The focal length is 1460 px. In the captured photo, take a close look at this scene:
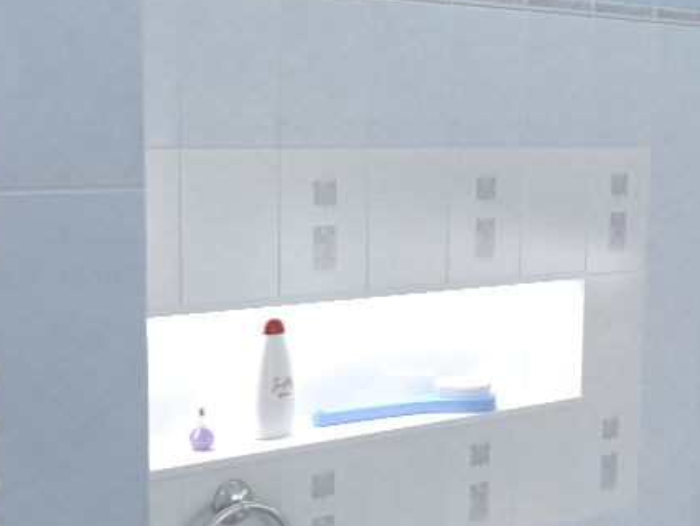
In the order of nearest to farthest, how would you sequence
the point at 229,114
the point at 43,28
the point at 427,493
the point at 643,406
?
the point at 43,28, the point at 229,114, the point at 427,493, the point at 643,406

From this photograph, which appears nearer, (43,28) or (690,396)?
(43,28)

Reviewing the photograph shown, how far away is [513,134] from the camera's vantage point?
3.63m

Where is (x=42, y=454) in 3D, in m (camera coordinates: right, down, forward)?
(-0.26, 0.16, 1.24)

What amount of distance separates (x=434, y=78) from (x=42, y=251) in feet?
7.53

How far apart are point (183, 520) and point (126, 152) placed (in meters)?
1.93

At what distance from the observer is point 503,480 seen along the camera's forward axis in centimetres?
371

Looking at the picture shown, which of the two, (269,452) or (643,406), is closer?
(269,452)

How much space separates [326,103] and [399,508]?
3.22 feet

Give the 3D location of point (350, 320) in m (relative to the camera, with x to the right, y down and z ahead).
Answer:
(0.00, 0.14, 3.59)

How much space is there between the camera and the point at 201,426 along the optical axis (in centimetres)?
320

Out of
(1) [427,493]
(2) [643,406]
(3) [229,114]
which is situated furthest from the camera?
(2) [643,406]

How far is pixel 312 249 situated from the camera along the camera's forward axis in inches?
128

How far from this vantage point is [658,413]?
13.4ft

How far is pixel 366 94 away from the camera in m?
3.31

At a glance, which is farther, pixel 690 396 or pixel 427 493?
pixel 690 396

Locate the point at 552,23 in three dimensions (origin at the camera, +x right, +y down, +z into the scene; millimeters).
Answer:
(510, -598, 3685)

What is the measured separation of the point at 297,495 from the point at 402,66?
3.30 ft

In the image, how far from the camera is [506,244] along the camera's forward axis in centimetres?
364

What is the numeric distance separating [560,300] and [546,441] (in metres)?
0.38

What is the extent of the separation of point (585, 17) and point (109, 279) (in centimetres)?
270

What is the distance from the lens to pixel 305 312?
3494mm

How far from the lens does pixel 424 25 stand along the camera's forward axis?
3407 millimetres
